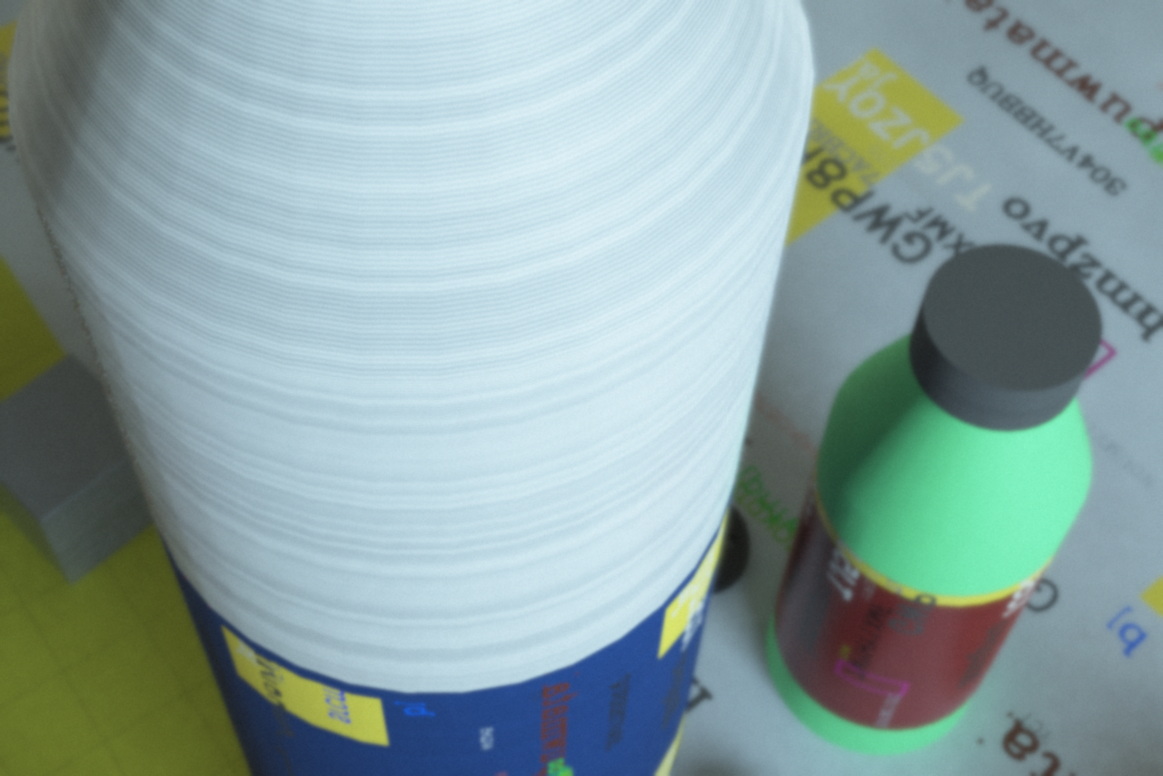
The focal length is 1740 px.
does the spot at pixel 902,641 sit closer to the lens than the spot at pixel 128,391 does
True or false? false
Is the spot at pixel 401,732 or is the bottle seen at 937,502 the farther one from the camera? the bottle seen at 937,502
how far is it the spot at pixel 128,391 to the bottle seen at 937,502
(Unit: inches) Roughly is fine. 6 inches
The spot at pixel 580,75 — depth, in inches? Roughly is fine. 6 inches
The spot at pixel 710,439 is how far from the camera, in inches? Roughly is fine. 8 inches
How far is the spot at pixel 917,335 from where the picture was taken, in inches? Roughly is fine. 12 inches
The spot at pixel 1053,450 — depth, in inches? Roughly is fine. 12 inches
